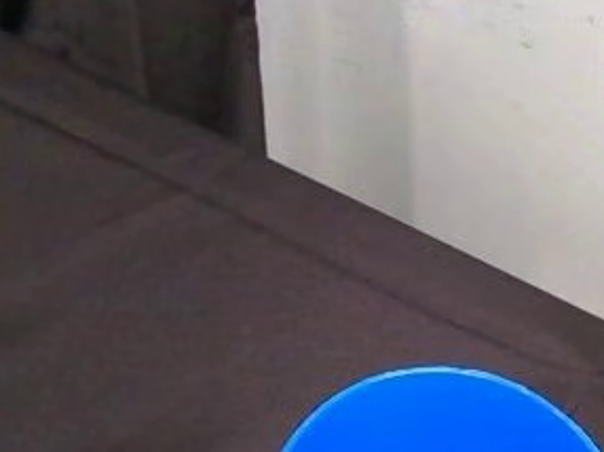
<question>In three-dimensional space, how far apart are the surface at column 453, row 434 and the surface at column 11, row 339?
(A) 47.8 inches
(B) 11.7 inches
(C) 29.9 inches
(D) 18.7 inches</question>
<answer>B</answer>
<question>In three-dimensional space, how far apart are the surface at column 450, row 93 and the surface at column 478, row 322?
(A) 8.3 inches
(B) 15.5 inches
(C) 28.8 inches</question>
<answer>B</answer>
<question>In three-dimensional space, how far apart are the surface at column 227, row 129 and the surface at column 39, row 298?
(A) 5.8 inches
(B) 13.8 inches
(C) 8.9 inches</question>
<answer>B</answer>
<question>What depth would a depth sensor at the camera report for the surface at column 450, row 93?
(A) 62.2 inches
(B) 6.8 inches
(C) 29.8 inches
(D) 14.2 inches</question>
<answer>C</answer>
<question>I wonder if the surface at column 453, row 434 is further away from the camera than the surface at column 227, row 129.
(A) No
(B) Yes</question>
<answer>A</answer>
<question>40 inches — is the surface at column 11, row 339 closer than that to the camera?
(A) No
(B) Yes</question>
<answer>B</answer>
